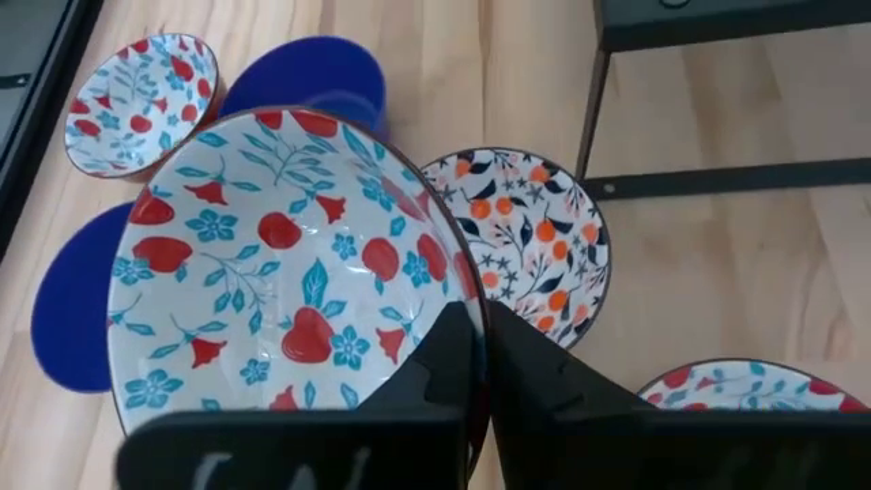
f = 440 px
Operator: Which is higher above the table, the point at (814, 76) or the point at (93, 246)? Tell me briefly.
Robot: The one that's higher is the point at (93, 246).
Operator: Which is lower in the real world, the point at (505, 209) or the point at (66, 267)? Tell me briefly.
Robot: The one that's lower is the point at (505, 209).
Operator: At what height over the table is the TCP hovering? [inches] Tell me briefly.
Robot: The tool tip's height over the table is 5.8 inches.
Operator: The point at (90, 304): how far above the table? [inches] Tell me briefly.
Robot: Relative to the table, the height of the point at (90, 304) is 0.8 inches.
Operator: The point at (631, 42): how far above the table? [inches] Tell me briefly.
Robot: Relative to the table, the height of the point at (631, 42) is 5.1 inches.
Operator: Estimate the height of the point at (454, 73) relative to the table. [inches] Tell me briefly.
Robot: Measured up from the table, the point at (454, 73) is at 0.0 inches.
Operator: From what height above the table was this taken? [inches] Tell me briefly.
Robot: The camera is 10.1 inches above the table.
